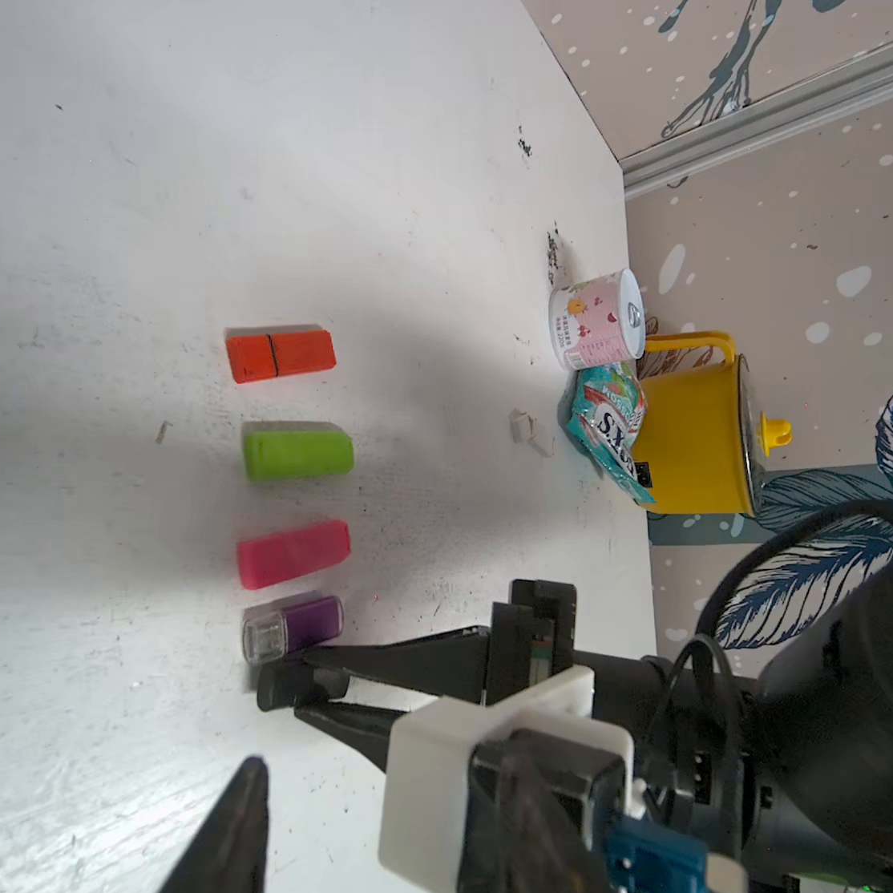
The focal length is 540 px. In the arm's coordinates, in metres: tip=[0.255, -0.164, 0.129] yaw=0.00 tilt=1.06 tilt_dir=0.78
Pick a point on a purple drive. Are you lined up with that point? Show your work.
Purple drive: pixel (275, 632)
Spot straight below the gripper: (83, 694)
Gap right in the picture ~ 0.068 m
Gap up in the picture ~ 0.013 m
Picture right, in the arm's axes = (cos(yaw), sin(yaw)) = (cos(0.00), sin(0.00)) = (1.000, 0.000)
Picture up, in the arm's axes = (-sin(yaw), cos(yaw)) = (0.000, 1.000)
Move = gap right * picture right + gap up * picture up = 0.068 * (1.000, 0.000) + 0.013 * (0.000, 1.000) = (0.068, 0.013) m
Target = tip + move = (0.255, -0.164) + (0.068, 0.013) = (0.323, -0.151) m
Distance to move = sqrt(0.068**2 + 0.013**2) = 0.069 m
Lined up (within 0.02 m)? 0.069 >= 0.02, so no
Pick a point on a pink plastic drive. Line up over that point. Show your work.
Pink plastic drive: pixel (280, 555)
Spot straight below the gripper: (83, 694)
Gap right in the picture ~ 0.067 m
Gap up in the picture ~ 0.041 m
Picture right, in the arm's axes = (cos(yaw), sin(yaw)) = (cos(0.00), sin(0.00)) = (1.000, 0.000)
Picture up, in the arm's axes = (-sin(yaw), cos(yaw)) = (0.000, 1.000)
Move = gap right * picture right + gap up * picture up = 0.067 * (1.000, 0.000) + 0.041 * (0.000, 1.000) = (0.067, 0.041) m
Target = tip + move = (0.255, -0.164) + (0.067, 0.041) = (0.322, -0.123) m
Distance to move = sqrt(0.067**2 + 0.041**2) = 0.079 m
Lined up to begin with (within 0.02 m)? 0.079 >= 0.02, so no
